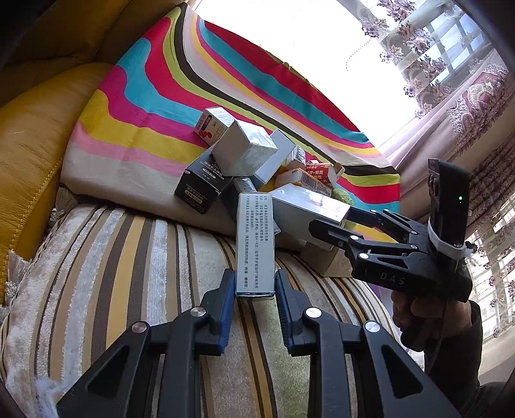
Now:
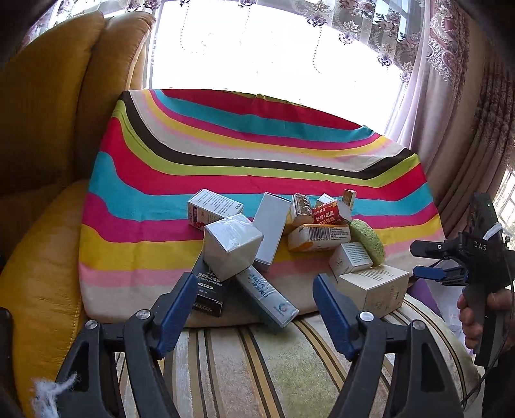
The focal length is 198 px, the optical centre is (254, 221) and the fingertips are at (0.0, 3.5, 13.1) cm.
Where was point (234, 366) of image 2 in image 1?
[214, 261]
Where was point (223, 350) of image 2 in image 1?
[203, 244]
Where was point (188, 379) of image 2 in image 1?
[165, 260]
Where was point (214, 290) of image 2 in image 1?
[216, 179]
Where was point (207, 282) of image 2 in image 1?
[211, 171]
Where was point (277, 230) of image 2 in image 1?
[278, 162]
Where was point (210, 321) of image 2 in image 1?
[192, 217]
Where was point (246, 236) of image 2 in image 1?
[266, 142]
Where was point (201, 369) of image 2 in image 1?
[179, 253]
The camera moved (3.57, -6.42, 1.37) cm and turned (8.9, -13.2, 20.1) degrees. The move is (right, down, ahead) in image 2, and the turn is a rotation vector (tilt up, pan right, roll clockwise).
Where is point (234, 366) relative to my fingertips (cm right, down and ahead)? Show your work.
In image 1: (214, 261)
Lens distortion: too large to triangulate
Estimated depth ≈ 13.4 cm
Right of the camera ≈ -1.7 cm
Down from the camera ≈ 12.2 cm
From the fingertips = (right, down, depth) − fingertips = (-1.7, 12.2, 13.4) − (0.0, 3.5, 13.1) = (-1.7, 8.7, 0.3) cm
Between the fingers? no
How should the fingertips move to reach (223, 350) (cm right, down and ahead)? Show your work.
In image 1: (203, 244)
Lens distortion: too large to triangulate
Estimated depth ≈ 15.2 cm
Right of the camera ≈ -2.8 cm
Down from the camera ≈ 11.7 cm
From the fingertips = (right, down, depth) − fingertips = (-2.8, 11.7, 15.2) − (0.0, 3.5, 13.1) = (-2.8, 8.2, 2.1) cm
Between the fingers? no
